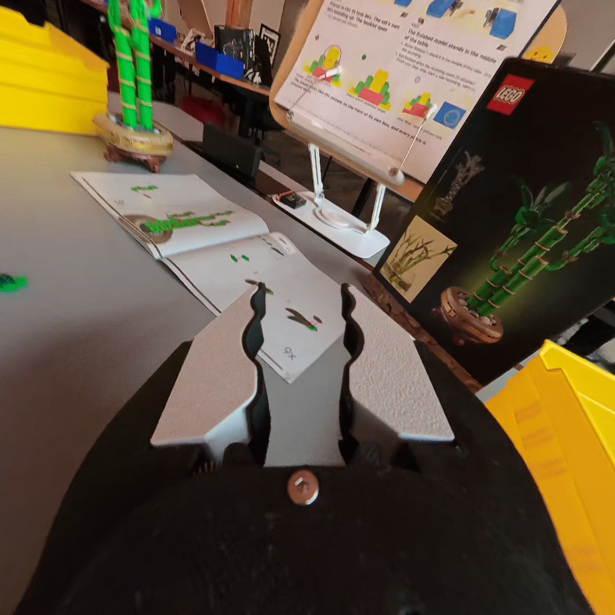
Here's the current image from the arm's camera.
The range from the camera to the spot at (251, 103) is 216.7 centimeters.
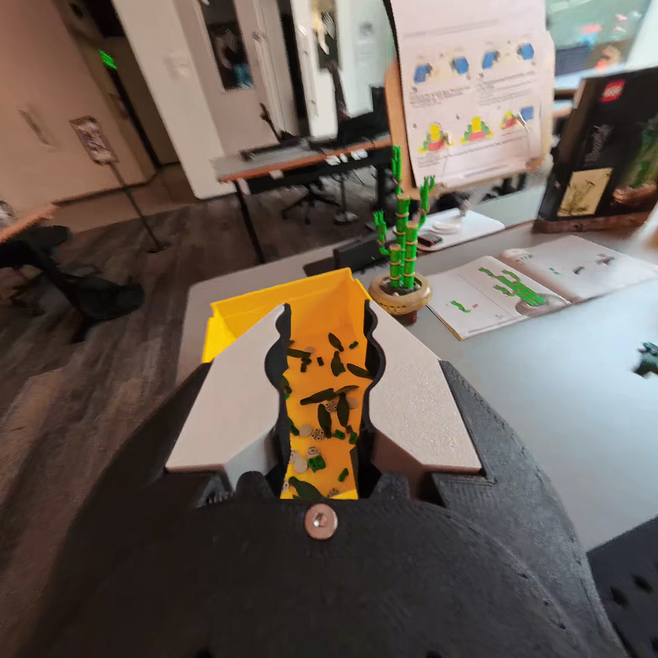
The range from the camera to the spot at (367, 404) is 7.8 centimeters.
